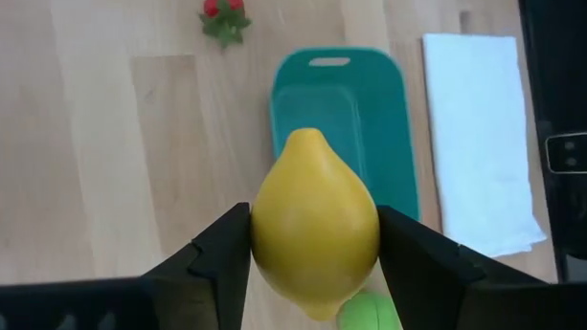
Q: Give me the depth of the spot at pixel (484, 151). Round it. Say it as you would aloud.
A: thirteen inches
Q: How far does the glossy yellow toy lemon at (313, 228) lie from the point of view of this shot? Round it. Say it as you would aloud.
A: three inches
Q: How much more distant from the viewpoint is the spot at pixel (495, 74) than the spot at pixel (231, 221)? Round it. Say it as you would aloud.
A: ten inches
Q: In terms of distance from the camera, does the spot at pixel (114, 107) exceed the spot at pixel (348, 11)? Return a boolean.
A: false
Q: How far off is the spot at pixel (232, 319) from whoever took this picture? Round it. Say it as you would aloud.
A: three inches
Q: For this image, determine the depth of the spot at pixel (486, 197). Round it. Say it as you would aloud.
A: thirteen inches
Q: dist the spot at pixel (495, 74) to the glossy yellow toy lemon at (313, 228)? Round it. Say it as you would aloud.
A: fourteen inches
